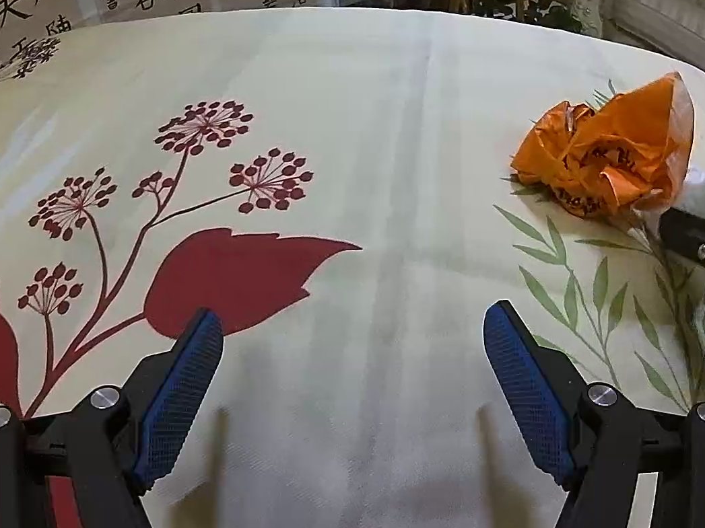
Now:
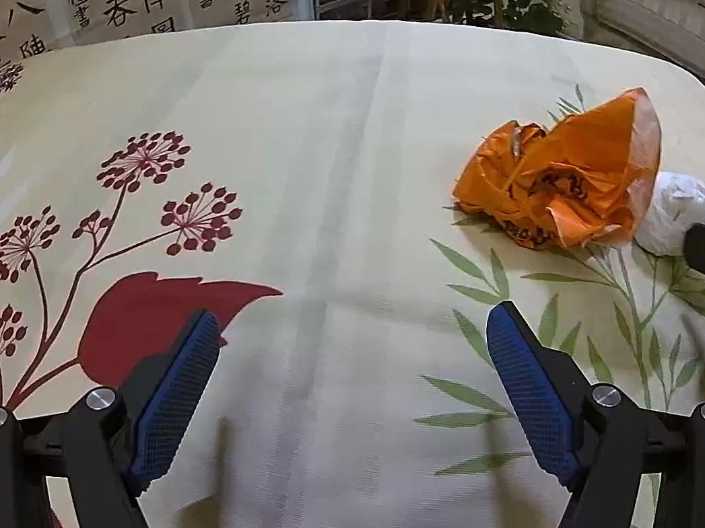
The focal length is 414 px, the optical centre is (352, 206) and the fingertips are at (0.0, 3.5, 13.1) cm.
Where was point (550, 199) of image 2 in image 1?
[600, 169]
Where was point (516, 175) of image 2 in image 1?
[571, 147]
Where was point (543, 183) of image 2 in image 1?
[593, 155]
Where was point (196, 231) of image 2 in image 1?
[268, 192]
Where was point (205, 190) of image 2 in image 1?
[272, 154]
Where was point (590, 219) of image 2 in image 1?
[638, 183]
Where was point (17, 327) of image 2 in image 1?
[70, 285]
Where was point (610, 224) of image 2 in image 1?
[655, 188]
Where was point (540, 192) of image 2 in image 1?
[590, 164]
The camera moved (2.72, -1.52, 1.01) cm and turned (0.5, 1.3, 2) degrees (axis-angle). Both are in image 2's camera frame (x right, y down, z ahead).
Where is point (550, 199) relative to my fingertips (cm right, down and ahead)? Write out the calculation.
In image 1: (600, 169)
Lens distortion: too large to triangulate
Depth ≈ 14.4 cm
Right of the camera ≈ 7.5 cm
Down from the camera ≈ -0.3 cm
Offset = (right, down, depth) - fingertips = (7.5, -0.3, 14.4) - (0.0, 3.5, 13.1) = (7.5, -3.8, 1.3) cm
Between the fingers? no
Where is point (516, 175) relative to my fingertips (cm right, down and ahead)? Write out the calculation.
In image 1: (571, 147)
Lens distortion: too large to triangulate
Depth ≈ 15.4 cm
Right of the camera ≈ 6.5 cm
Down from the camera ≈ -1.2 cm
Offset = (right, down, depth) - fingertips = (6.5, -1.2, 15.4) - (0.0, 3.5, 13.1) = (6.5, -4.7, 2.3) cm
Between the fingers? no
